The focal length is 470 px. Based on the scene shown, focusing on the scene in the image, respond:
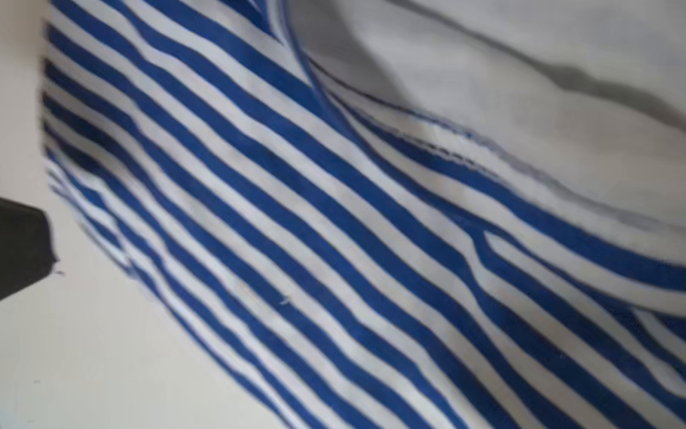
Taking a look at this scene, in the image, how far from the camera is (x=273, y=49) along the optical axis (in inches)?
4.58

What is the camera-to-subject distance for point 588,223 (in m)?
0.102

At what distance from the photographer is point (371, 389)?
13.0 centimetres

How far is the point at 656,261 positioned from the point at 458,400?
0.057 meters

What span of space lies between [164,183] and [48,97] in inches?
2.29

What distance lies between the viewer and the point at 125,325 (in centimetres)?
19.5

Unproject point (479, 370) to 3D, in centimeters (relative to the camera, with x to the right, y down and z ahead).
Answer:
(3.6, 3.8, 12.0)

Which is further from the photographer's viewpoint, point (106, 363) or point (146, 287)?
point (106, 363)

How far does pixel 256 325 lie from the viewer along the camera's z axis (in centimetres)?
14.3

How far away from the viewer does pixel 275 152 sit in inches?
4.87

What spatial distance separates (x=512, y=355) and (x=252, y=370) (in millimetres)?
79

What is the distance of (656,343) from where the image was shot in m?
0.103

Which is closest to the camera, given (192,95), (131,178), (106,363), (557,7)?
(557,7)

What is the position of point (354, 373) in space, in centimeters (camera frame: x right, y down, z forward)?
(0.4, 4.3, 13.1)

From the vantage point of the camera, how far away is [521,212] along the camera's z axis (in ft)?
0.350

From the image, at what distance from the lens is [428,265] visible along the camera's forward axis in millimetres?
117

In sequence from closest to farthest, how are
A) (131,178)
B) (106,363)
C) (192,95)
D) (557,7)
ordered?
(557,7), (192,95), (131,178), (106,363)

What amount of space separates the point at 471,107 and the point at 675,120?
0.127 feet

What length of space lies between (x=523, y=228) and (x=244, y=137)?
7.3 centimetres

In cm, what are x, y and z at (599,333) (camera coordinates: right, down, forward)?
(6.0, 2.6, 10.8)

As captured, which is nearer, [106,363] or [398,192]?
[398,192]

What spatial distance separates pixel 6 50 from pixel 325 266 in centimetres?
16.4
